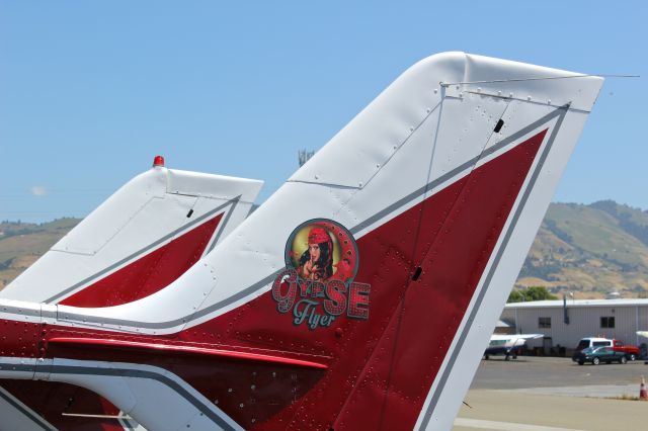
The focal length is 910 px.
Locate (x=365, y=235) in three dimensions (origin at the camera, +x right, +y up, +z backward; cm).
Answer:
(25, -12, -557)

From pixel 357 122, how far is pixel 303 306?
45.9 inches

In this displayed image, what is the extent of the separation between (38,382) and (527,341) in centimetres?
6476

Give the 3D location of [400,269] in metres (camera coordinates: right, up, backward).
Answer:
(0.48, -0.34, -5.66)

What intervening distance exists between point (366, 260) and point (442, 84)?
3.87 ft

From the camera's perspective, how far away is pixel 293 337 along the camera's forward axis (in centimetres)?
548

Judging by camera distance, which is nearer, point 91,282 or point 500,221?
point 500,221

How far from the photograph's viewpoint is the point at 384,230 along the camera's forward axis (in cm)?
559

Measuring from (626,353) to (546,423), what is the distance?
43733 mm

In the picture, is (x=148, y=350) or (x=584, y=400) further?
(x=584, y=400)

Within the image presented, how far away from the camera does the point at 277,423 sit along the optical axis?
5.35 metres

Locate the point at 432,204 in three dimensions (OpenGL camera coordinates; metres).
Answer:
(0.68, 0.07, -5.65)

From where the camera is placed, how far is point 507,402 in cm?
2300

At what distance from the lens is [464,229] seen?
5.71 meters

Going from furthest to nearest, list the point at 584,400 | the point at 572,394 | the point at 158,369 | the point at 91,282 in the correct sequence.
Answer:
the point at 572,394
the point at 584,400
the point at 91,282
the point at 158,369

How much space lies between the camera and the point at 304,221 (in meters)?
5.48

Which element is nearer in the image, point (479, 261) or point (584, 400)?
point (479, 261)

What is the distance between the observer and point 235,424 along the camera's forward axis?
5.25m

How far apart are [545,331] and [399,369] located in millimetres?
68648

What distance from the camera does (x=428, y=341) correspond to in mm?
5582

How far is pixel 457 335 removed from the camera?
5.60 meters

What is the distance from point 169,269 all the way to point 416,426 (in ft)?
14.6

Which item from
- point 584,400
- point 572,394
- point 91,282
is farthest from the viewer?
point 572,394
